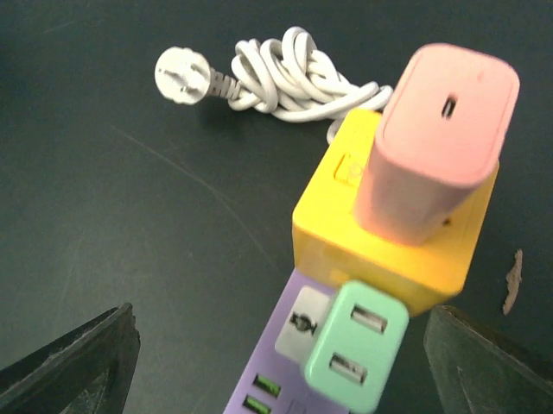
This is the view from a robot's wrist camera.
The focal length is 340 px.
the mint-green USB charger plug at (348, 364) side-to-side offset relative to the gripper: Right: 22 millimetres
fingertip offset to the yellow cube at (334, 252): Right: 19 millimetres / up: 5 millimetres / forward: 30 millimetres
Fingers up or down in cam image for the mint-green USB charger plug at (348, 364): Down
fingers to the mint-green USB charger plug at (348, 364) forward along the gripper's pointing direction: 8 millimetres
